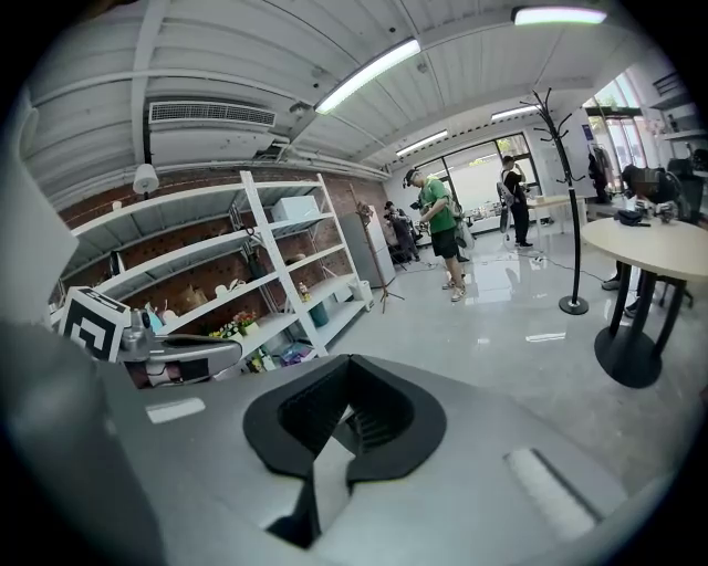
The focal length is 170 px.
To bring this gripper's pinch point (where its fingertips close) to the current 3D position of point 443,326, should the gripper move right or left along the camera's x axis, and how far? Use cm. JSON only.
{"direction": "right", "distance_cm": 82.0}

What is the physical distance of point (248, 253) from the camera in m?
1.619

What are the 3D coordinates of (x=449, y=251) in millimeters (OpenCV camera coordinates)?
(1080, -341, 1707)

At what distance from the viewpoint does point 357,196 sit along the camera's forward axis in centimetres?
367.6

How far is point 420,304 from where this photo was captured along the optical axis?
190.4cm

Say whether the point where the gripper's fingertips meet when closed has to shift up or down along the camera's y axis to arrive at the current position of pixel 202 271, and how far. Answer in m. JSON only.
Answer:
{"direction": "up", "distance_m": 0.156}

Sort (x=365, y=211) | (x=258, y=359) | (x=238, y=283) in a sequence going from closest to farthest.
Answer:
(x=238, y=283) < (x=258, y=359) < (x=365, y=211)

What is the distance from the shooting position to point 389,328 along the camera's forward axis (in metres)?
1.683

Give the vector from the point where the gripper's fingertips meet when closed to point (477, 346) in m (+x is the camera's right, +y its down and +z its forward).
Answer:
(0.904, 0.414, 0.898)

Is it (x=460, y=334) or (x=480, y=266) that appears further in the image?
(x=480, y=266)

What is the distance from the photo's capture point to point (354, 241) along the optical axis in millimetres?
2863

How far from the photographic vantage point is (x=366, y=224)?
198.4cm

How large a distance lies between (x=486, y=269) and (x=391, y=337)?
1.780 metres

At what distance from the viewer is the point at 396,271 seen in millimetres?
3595

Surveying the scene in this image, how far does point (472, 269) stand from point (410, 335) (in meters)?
1.633

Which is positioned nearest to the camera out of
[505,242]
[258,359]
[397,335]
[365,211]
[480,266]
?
[258,359]

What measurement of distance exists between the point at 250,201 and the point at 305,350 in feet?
4.544

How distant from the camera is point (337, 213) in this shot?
304.7 centimetres

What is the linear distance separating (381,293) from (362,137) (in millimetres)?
2962

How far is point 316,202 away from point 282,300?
1.738 metres

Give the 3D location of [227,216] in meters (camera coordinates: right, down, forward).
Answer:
(-1.356, -0.713, 1.496)

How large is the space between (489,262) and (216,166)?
3860 mm

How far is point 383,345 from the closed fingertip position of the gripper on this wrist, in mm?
1491

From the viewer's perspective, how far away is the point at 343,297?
2702 millimetres

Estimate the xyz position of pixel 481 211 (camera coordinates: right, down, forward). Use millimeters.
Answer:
(3566, -1950, 3776)

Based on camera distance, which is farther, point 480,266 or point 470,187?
point 470,187

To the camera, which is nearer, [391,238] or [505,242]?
[505,242]
